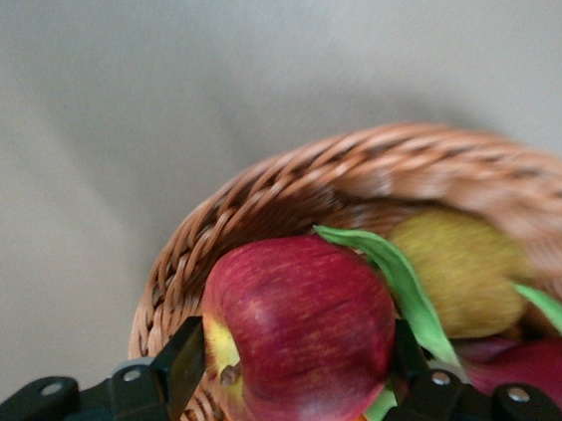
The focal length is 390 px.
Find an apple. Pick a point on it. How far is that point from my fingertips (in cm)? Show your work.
Where the fingertips would meet: pixel (297, 348), depth ~ 16.4 cm
Apple: pixel (297, 312), depth ~ 12.1 cm
Forward = object depth - fingertip depth = 12.1 - 16.4 = -4.3 cm
Right of the fingertips ~ 0.3 cm
Down from the fingertips ~ -2.8 cm
Total distance = sqrt(forward**2 + right**2 + down**2) = sqrt((-4.3)**2 + 0.3**2 + (-2.8)**2) = 5.1 cm
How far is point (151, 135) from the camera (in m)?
0.216
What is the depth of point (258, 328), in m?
0.119
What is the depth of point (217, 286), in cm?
13.4
